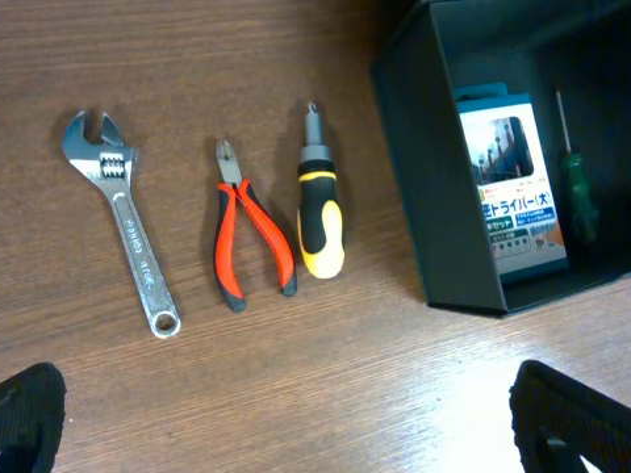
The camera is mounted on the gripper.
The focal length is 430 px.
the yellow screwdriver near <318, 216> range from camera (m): 0.269
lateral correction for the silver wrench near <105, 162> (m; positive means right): -0.118
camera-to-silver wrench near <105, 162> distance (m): 0.261
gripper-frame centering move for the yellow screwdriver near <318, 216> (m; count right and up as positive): [+0.013, -0.034]
